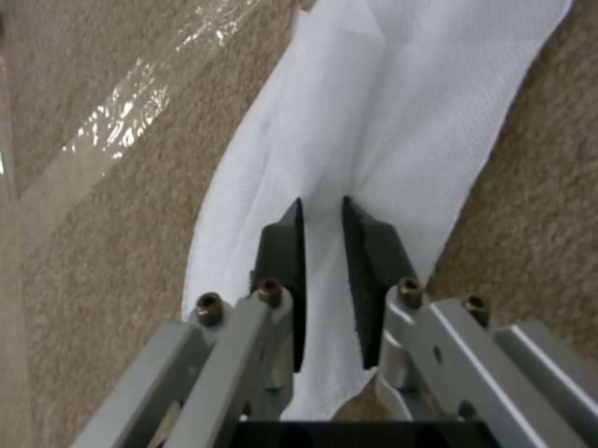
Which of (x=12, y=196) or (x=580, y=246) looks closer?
(x=580, y=246)

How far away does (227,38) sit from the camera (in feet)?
0.534

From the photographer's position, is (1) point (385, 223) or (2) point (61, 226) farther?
(2) point (61, 226)

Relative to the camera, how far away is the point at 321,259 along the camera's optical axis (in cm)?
12.6

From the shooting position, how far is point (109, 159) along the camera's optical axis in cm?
19.1

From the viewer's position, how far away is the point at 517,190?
0.101m

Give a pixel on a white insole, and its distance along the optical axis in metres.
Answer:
[387,124], 0.121 metres

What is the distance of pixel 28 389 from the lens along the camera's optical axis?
7.63 inches

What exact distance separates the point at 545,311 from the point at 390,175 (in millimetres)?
60

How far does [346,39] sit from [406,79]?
0.030m

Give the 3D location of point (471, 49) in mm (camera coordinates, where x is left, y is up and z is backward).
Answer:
(-64, 49, -112)

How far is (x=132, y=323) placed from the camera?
0.541ft

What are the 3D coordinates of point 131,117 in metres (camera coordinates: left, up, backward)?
(0.105, 0.050, -0.188)

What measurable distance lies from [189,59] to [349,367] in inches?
5.90

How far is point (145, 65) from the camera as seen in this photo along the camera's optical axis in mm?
188

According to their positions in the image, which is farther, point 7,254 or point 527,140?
point 7,254

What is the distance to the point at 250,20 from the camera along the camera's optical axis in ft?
0.518

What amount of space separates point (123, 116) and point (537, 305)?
0.222 m
